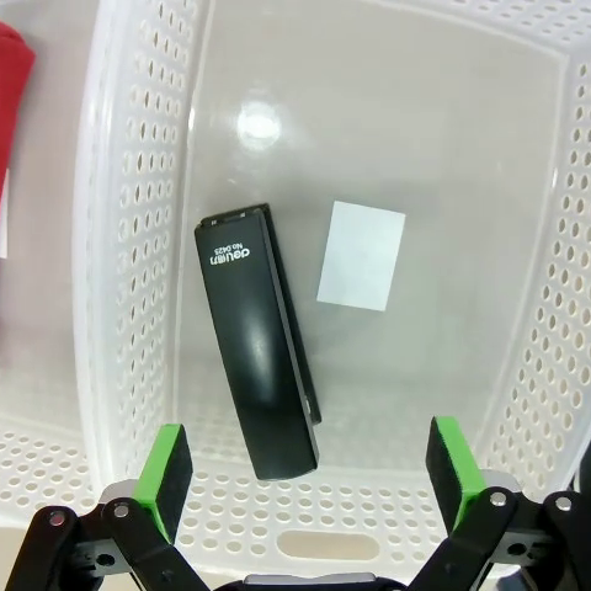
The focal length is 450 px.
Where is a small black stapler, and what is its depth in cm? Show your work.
Location: (259, 339)
Endpoints: (227, 211), (293, 478)
Apparent size = √((293 − 227)² + (478 − 211)²) = 275 px
Physical size ≈ 11.6 cm
Distance = focal length × physical size / apparent size = 450 × 11.6 / 275 = 19.0 cm
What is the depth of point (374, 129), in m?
0.20
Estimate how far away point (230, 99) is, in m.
0.19
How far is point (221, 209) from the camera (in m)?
0.21
